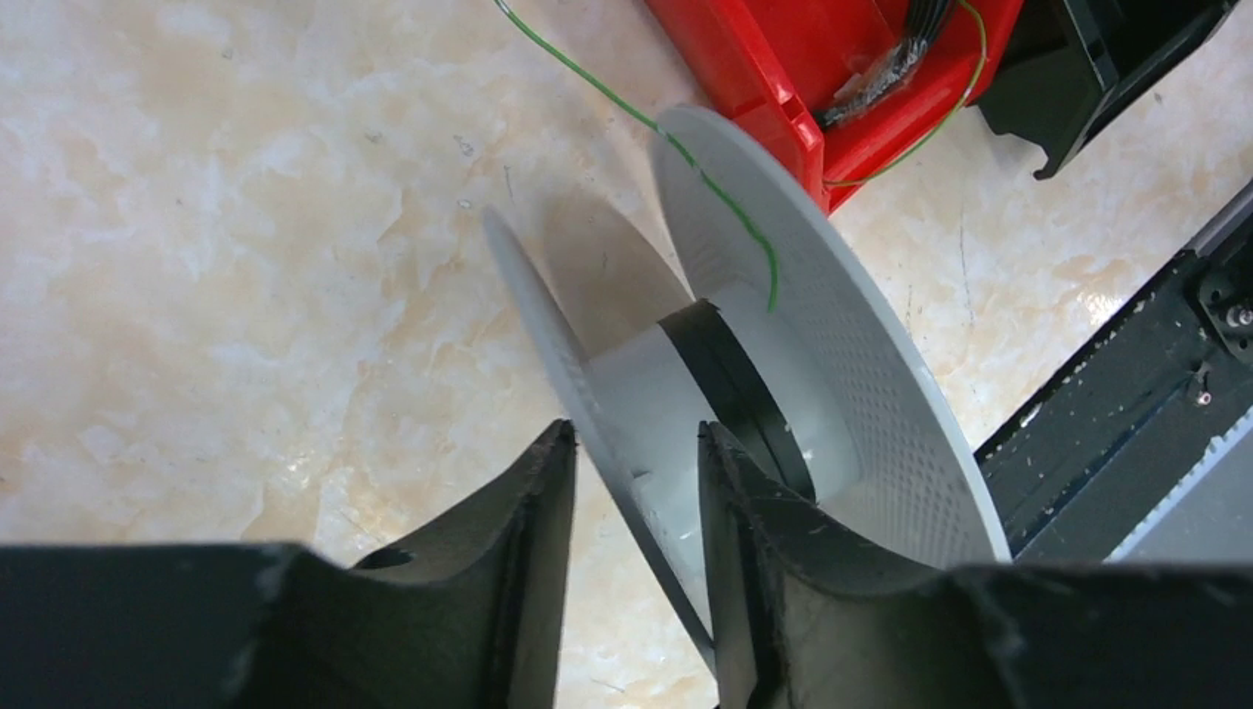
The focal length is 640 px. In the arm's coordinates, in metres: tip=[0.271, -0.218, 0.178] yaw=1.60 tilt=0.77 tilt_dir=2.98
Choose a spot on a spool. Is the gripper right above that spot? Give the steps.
Spool: pixel (807, 372)
Where the gripper would land: (577, 355)
Offset right in the picture ≈ 0.059 m
Offset up in the picture ≈ 0.008 m (measured in the arm's xy plane; from this camera angle, the point appears below the landing spot)
Picture right, in the arm's axes = (cos(yaw), sin(yaw)) = (cos(1.60), sin(1.60)) = (-0.029, 1.000)
Picture up, in the arm's axes = (-sin(yaw), cos(yaw)) = (-1.000, -0.029)
Move = offset right × picture right + offset up × picture up = 0.059 × (-0.029, 1.000) + 0.008 × (-1.000, -0.029) = (-0.010, 0.059) m
Target = tip + move = (0.271, -0.218) + (-0.010, 0.059) = (0.261, -0.159) m
Distance to move = √((-0.010)² + 0.059²) = 0.060 m
Lined up (within 0.02 m)? 0.060 ≥ 0.02, so no
